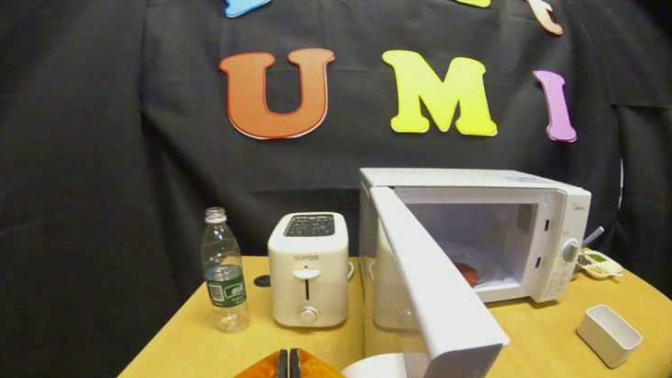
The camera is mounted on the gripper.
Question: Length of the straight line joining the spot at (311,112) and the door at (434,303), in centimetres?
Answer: Estimated: 70.5 centimetres.

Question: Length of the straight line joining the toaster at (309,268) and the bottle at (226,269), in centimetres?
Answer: Estimated: 11.7 centimetres.

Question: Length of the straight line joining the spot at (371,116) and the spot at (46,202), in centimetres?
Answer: Estimated: 83.4 centimetres.

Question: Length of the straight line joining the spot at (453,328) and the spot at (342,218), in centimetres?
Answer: Estimated: 42.9 centimetres.

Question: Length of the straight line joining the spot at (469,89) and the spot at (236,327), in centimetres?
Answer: Estimated: 90.6 centimetres.

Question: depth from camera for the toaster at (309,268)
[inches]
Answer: It's roughly 15.2 inches from the lens.

